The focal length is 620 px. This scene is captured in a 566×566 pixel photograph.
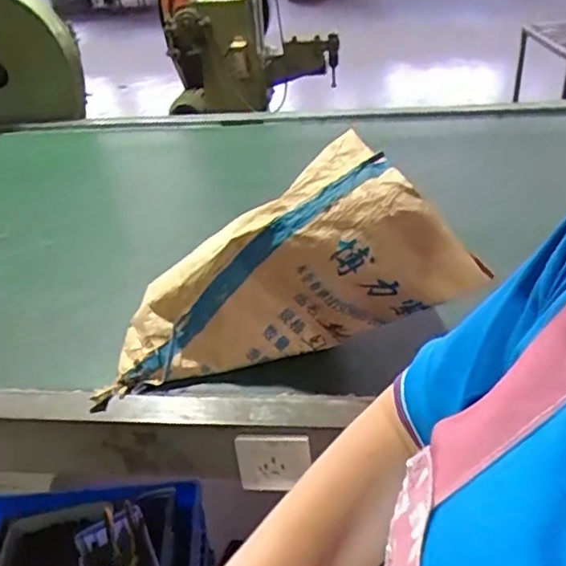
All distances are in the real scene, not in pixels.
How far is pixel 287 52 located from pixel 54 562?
6.067 ft

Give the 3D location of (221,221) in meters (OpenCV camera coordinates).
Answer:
(-0.170, -0.170, 1.703)

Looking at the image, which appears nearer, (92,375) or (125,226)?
(92,375)

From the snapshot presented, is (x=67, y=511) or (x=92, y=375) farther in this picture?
(x=67, y=511)

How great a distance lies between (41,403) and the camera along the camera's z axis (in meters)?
0.781

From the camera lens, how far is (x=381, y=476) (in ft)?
1.306

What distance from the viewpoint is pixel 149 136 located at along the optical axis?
174.2 centimetres

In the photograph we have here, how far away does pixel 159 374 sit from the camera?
81.8 centimetres

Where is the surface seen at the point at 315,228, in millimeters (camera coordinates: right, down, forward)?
(40, -67, 760)

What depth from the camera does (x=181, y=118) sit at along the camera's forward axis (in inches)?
73.01

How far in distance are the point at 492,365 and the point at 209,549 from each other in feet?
4.015

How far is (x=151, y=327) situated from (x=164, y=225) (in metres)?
0.774

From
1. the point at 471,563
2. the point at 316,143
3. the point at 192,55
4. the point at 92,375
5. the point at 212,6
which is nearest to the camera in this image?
the point at 471,563

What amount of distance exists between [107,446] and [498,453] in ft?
2.150

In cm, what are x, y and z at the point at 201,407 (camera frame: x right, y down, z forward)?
(-10.1, 15.5, 76.8)

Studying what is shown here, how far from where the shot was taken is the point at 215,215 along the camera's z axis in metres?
1.669

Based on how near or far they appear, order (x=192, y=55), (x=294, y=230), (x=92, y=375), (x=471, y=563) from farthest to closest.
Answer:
(x=192, y=55) > (x=92, y=375) > (x=294, y=230) > (x=471, y=563)

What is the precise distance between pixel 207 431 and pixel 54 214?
2.441 feet

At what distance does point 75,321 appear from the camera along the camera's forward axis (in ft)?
3.337

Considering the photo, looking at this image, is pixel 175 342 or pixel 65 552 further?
pixel 65 552

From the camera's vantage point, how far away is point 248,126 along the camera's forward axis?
171.6 cm

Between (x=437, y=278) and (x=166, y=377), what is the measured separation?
373 mm

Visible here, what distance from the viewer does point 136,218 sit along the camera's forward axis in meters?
1.516
